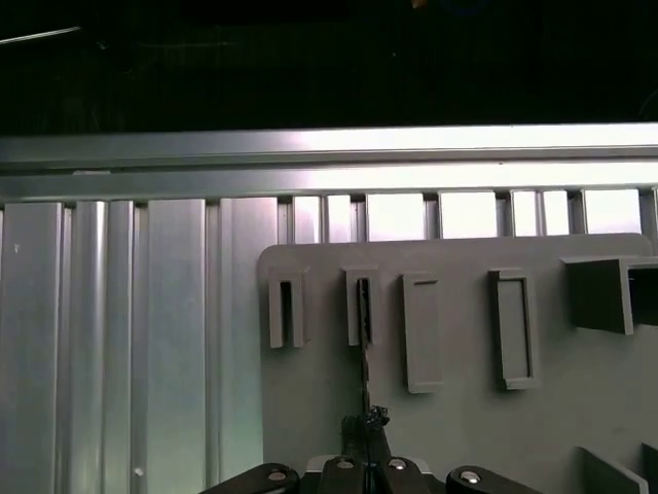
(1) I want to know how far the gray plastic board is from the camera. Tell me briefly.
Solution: Estimated at 209 millimeters.
